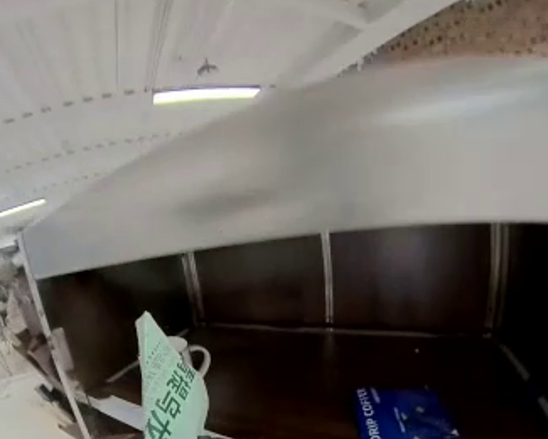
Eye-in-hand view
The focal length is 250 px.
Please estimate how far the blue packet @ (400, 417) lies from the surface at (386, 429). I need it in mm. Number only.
29
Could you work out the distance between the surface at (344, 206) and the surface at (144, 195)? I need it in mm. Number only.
130
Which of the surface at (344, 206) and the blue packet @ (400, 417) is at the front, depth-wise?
surface at (344, 206)
